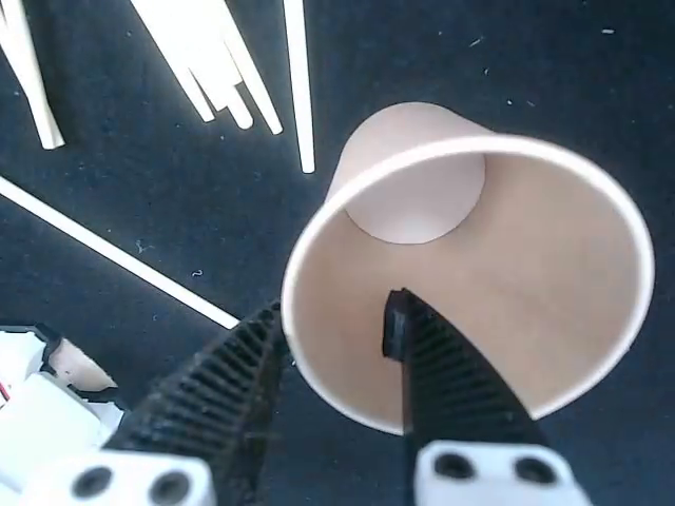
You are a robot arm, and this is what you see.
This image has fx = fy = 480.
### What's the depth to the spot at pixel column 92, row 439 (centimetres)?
23.3

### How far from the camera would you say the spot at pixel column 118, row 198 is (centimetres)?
20.3

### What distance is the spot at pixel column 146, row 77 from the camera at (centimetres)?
17.8

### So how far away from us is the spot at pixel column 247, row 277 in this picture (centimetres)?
21.7

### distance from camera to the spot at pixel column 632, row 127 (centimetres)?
16.9

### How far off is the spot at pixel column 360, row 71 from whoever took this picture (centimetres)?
16.9

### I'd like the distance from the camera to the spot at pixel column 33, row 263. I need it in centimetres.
22.5

